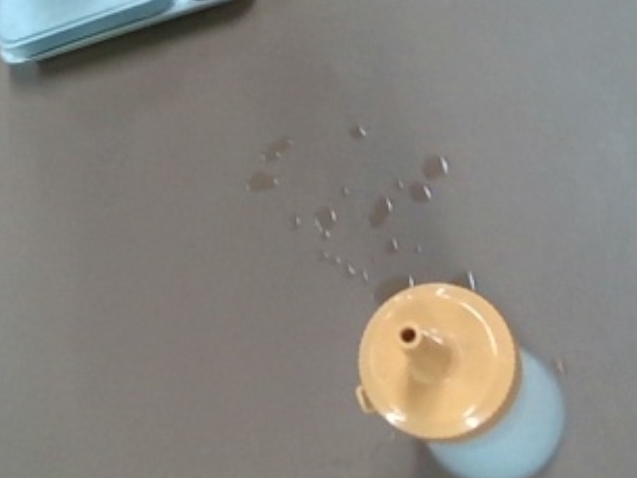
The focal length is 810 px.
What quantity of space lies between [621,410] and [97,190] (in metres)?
0.348

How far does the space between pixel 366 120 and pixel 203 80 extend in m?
0.122

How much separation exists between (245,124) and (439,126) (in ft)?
0.412

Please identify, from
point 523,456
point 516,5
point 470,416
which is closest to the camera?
point 470,416

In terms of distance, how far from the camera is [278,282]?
0.482 meters

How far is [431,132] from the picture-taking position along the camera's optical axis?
1.578 ft

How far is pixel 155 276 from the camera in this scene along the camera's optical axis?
0.509 m

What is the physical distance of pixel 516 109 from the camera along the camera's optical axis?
469mm

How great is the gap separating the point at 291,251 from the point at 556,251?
14.9 centimetres

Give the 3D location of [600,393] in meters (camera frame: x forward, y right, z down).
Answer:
(0.411, 0.138, 0.076)

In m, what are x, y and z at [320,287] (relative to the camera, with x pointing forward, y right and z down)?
(0.473, 0.000, 0.028)

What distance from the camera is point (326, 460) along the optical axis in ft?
1.446

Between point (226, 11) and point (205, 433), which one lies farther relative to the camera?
point (226, 11)

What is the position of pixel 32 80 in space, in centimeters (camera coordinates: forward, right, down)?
(59.4, -21.7, -12.0)

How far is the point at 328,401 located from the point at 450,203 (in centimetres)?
13.0

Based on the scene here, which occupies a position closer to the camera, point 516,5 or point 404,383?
point 404,383

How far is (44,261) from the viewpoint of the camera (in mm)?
538

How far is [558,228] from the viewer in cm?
44.2

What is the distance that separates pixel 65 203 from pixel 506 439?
1.134ft

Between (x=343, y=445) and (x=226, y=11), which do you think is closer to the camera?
(x=343, y=445)

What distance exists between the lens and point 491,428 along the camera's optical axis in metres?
0.282

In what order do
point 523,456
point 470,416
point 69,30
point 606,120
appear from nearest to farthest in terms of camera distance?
point 470,416 < point 523,456 < point 606,120 < point 69,30

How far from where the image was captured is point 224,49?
0.546 metres
